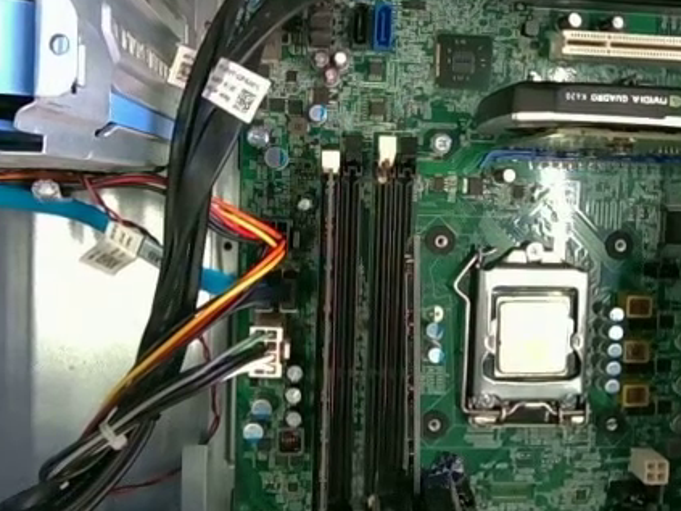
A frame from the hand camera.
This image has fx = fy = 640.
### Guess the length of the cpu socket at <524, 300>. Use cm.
7.2 cm

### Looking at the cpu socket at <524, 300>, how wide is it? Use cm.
4.9 cm

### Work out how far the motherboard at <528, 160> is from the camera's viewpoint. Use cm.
25.7 cm

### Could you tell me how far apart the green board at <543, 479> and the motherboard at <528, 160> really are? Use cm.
13.2 cm

